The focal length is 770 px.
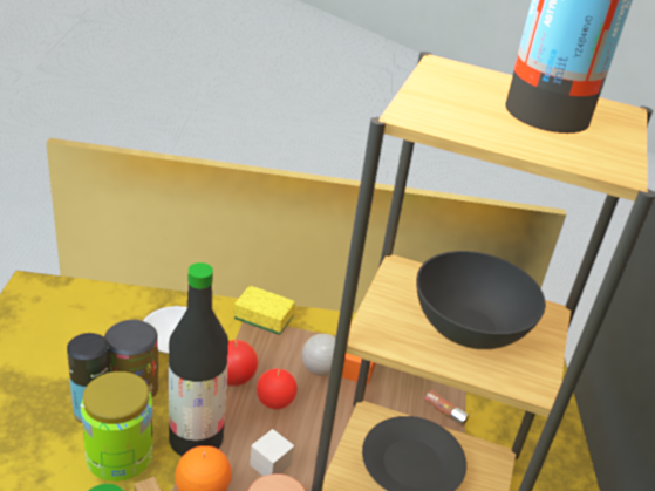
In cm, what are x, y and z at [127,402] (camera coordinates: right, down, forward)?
(-25.2, 19.8, 99.0)

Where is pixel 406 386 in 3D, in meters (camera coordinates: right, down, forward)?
(0.126, 0.226, 1.239)

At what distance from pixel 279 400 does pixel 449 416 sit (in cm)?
26.4

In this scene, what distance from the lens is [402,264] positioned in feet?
3.32

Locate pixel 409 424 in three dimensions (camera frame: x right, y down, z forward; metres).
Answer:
(0.121, 0.265, 1.138)

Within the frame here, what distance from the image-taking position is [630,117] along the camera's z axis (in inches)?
31.17

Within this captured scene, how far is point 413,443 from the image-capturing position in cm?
112.2

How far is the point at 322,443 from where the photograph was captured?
96.1 centimetres

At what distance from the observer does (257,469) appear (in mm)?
1073

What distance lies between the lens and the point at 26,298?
1.31 m

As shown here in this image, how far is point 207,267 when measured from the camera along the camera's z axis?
0.94 metres

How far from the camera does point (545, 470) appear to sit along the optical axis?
112.9 centimetres

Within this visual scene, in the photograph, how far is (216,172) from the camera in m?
1.47

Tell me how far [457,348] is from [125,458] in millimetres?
456

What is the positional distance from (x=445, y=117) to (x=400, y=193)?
238 mm
